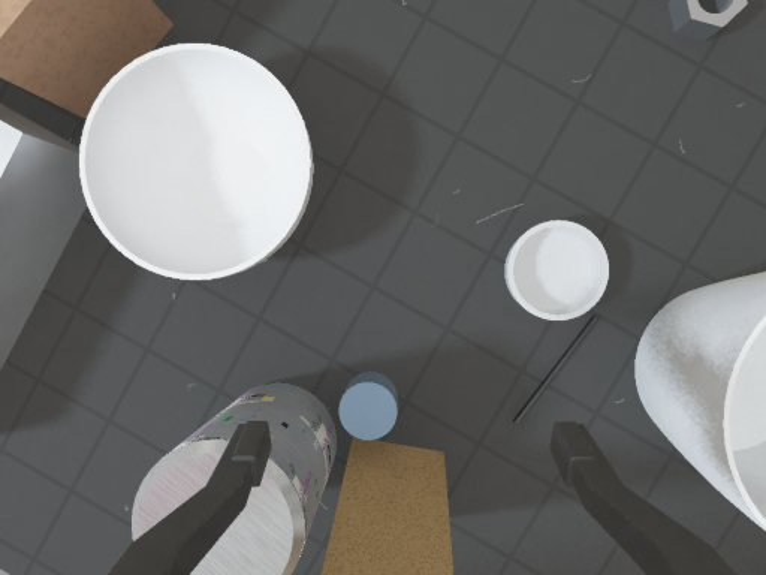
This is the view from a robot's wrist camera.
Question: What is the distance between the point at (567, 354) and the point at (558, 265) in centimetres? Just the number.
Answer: 5

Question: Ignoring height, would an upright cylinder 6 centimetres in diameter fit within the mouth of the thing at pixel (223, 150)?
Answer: Yes.

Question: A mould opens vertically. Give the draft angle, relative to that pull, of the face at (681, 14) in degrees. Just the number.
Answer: 1

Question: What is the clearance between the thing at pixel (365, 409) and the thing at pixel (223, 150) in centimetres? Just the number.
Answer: 9

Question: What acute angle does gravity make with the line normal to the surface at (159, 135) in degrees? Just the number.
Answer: 40

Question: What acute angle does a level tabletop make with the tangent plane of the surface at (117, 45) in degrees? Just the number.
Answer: 90

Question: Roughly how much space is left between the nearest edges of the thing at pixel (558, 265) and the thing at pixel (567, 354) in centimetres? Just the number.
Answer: 1

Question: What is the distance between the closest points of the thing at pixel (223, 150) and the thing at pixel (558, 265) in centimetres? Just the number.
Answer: 12

